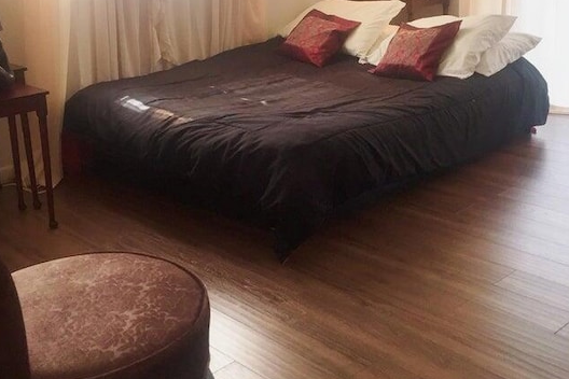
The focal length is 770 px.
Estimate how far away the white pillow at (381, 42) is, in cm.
452.7
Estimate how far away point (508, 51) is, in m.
4.262
